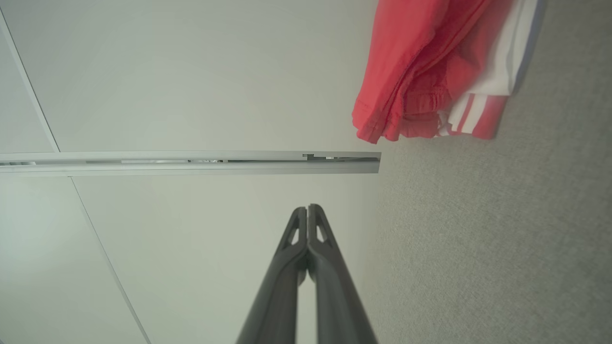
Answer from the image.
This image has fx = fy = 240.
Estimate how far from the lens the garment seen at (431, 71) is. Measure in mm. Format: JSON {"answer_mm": 193}
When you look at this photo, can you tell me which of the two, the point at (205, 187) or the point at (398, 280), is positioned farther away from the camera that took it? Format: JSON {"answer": "point at (205, 187)"}
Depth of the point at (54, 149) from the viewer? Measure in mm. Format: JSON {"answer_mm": 703}
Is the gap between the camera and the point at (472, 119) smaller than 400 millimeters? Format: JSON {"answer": true}
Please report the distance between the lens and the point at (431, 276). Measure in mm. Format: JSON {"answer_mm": 228}
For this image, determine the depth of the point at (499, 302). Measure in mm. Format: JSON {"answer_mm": 150}
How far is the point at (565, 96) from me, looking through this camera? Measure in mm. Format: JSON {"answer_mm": 127}
